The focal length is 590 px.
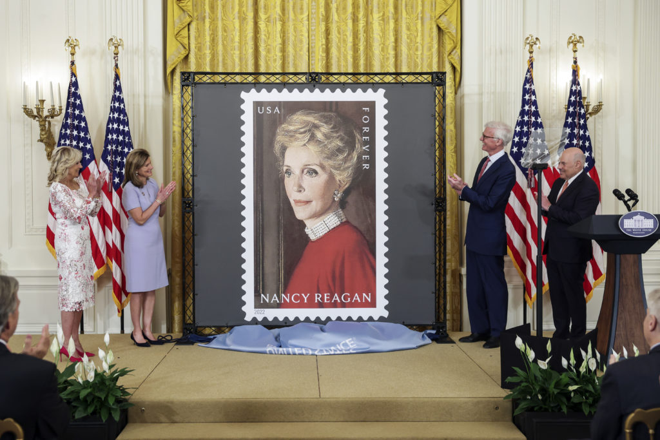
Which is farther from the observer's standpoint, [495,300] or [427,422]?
[495,300]

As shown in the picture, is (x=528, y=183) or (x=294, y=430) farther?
(x=528, y=183)

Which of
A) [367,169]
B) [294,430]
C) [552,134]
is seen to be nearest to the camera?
[294,430]

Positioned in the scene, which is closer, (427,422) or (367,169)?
(427,422)

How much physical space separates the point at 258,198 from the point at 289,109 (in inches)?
33.0

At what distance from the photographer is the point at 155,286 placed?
5.05 meters

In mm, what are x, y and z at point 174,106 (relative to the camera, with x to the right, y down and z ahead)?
(-1514, -1108, 5719)

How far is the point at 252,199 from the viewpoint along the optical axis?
5215 mm

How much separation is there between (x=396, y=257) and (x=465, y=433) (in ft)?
6.61

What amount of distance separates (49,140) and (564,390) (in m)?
4.79

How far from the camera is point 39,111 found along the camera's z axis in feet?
17.5

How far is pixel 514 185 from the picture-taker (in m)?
5.39

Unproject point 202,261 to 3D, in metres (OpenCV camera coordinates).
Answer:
(-1.14, 0.37, 5.21)

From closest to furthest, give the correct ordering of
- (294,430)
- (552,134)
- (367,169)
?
(294,430), (552,134), (367,169)

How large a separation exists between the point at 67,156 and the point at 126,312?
1910mm

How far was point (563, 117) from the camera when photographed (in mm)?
5738

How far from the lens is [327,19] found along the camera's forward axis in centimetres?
580

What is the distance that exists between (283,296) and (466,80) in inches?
108

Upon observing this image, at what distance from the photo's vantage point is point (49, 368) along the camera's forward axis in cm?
204

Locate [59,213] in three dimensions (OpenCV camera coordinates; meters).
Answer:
(-2.01, -0.05, 4.34)

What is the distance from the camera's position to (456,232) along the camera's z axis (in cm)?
584

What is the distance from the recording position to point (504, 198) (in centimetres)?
498

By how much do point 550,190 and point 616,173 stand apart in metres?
1.07
